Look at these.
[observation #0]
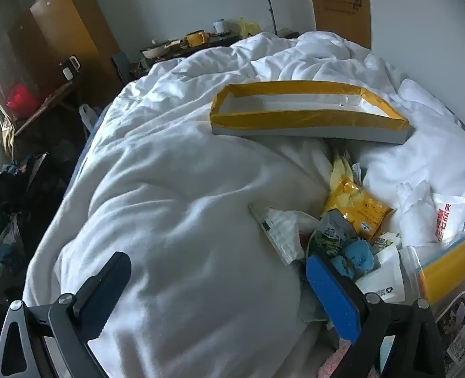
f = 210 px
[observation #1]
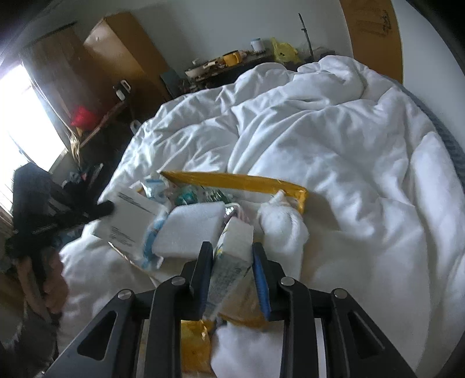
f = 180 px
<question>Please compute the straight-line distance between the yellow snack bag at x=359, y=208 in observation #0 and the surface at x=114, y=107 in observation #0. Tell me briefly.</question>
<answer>816 mm</answer>
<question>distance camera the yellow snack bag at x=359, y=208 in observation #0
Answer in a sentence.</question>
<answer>That's 211 mm.</answer>
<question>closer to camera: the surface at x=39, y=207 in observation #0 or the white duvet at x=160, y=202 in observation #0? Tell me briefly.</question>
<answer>Going with the white duvet at x=160, y=202 in observation #0.</answer>
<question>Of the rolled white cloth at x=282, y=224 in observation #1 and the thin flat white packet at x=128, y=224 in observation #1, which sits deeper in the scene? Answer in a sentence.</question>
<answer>The thin flat white packet is more distant.</answer>
